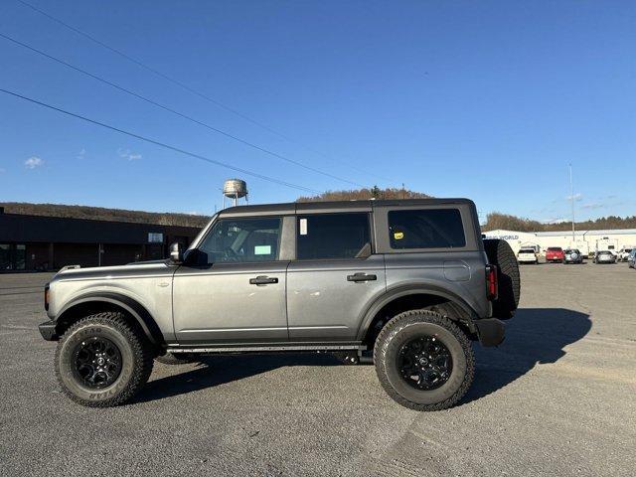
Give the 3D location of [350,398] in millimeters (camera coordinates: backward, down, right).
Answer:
(-5012, 1706, 343)

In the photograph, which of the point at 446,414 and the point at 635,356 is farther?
the point at 635,356

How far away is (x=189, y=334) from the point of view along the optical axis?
4.94 m

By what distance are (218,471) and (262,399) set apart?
1.58 meters

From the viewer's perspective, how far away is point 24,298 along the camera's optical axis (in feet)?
54.1

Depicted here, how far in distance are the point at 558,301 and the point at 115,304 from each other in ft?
39.8

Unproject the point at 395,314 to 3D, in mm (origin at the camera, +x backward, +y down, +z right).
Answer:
(-5227, 843, 854)

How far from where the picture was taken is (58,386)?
5547 millimetres

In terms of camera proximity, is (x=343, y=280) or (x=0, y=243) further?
(x=0, y=243)

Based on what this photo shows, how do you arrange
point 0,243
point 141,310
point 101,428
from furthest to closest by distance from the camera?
point 0,243, point 141,310, point 101,428

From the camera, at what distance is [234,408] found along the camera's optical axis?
472 cm

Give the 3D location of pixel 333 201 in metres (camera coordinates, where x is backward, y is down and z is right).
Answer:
(-5.34, -0.42, 0.17)

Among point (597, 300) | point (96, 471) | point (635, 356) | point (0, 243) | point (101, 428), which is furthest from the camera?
point (0, 243)

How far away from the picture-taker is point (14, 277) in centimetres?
3228

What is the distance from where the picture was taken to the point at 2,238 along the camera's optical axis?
40.9 m

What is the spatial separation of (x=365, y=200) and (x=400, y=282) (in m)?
1.05

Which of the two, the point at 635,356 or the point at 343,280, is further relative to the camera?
the point at 635,356

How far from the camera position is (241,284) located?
4891 mm

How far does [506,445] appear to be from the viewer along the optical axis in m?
3.78

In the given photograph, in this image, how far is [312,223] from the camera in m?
5.17

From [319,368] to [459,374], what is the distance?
2.19 m

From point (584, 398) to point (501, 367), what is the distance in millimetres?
1327

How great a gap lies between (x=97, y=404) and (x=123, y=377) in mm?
371
